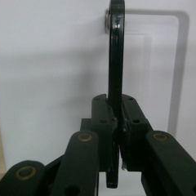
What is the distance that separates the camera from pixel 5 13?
14.2 centimetres

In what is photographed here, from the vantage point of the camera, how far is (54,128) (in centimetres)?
16.9

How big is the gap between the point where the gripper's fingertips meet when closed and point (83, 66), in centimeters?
5.7

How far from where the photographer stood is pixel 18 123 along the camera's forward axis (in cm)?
16.6

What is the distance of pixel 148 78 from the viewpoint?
169mm

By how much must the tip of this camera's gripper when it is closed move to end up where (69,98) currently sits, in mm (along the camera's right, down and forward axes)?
(-34, -2, 51)

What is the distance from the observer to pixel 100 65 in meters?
0.156

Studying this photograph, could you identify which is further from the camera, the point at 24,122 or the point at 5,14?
the point at 24,122

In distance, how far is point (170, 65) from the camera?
0.165m

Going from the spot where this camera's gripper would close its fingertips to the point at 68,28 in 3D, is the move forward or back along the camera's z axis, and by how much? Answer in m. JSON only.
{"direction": "forward", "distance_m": 0.036}

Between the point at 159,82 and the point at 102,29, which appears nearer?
the point at 102,29

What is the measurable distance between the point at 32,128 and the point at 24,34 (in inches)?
3.37

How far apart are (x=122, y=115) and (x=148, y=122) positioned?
0.61 inches

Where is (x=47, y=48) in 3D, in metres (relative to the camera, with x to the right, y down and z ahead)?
(-0.043, -0.042, 0.151)

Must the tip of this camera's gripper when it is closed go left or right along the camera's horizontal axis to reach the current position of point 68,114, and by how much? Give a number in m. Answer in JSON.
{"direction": "left", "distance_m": 0.036}

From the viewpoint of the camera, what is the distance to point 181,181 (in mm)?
51

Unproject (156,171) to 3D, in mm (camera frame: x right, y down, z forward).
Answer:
(21, 26, 63)

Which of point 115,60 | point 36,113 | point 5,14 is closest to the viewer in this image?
point 115,60

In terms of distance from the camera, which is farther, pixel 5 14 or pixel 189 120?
pixel 189 120

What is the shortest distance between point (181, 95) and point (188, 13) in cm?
7.3

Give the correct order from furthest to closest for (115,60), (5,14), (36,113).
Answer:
(36,113), (5,14), (115,60)

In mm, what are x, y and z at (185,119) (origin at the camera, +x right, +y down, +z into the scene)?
(88, 22, 180)

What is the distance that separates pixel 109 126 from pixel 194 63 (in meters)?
0.127

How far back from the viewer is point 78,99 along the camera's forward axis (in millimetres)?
163

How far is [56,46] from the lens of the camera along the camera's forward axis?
0.494 ft

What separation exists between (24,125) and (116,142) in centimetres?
10.9

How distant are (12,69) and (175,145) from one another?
14.1 cm
